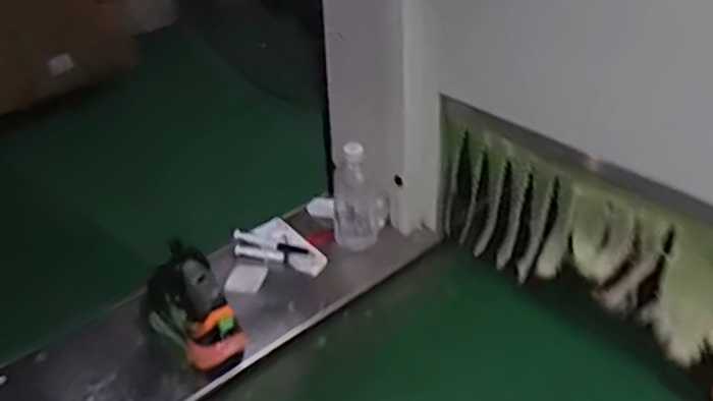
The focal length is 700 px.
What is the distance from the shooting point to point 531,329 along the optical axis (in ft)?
3.287

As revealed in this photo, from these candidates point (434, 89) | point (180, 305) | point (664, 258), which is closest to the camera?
point (664, 258)

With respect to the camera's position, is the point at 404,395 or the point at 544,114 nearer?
the point at 404,395

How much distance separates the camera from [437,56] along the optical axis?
1.026m

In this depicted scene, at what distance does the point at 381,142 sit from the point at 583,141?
0.330 m

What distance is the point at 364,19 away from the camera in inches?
45.22

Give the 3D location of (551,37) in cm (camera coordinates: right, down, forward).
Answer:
(29.1, -24.4, 104.8)

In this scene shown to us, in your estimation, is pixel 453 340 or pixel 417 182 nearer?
pixel 453 340

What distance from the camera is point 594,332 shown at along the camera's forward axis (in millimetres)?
972

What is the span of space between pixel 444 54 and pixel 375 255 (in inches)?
12.79

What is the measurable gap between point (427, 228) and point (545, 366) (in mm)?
282

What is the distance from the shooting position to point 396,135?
1137mm

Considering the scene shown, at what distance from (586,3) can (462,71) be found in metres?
0.201

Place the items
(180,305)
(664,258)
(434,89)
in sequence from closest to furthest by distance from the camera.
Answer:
(664,258) < (180,305) < (434,89)

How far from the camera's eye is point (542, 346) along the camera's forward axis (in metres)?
0.984

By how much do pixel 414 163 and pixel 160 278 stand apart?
419mm

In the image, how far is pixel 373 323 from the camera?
1018 mm

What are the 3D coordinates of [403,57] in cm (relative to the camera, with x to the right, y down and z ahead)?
(6.8, -20.6, 101.3)

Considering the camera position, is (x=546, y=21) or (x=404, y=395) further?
(x=546, y=21)

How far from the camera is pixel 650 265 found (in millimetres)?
882

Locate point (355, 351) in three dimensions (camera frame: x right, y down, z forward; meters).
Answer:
(-0.001, 0.212, 0.983)

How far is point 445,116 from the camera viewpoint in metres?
1.014

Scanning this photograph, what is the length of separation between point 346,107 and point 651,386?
0.645m
